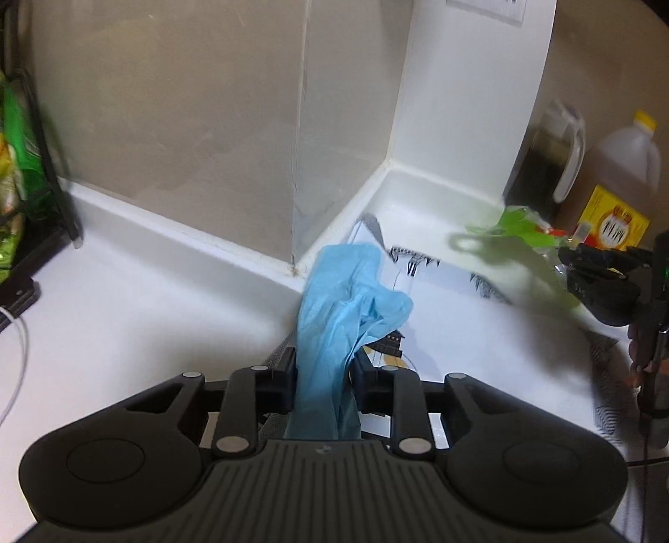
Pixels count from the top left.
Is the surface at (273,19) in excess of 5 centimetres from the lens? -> Yep
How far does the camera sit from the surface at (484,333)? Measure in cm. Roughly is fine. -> Approx. 25 centimetres
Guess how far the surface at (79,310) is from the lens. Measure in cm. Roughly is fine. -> Approx. 24 centimetres
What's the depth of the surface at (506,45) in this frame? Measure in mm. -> Approx. 229 millimetres
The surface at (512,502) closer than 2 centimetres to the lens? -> Nope
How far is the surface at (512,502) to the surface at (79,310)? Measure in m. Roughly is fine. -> Approx. 0.34 metres
